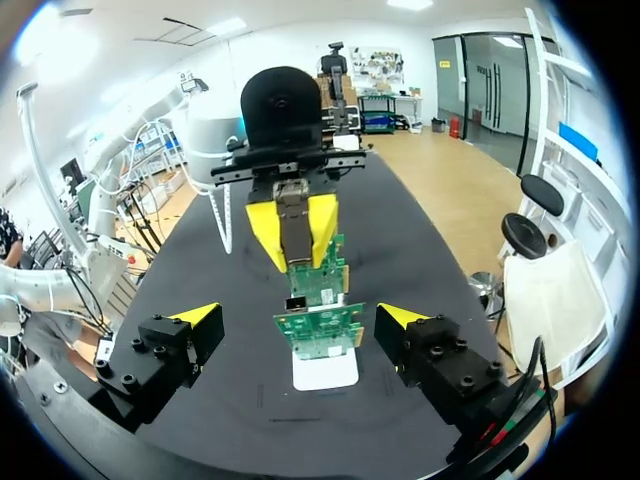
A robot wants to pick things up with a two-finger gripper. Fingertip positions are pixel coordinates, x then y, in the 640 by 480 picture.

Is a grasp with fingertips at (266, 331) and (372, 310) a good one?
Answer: Yes

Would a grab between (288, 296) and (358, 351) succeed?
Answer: No

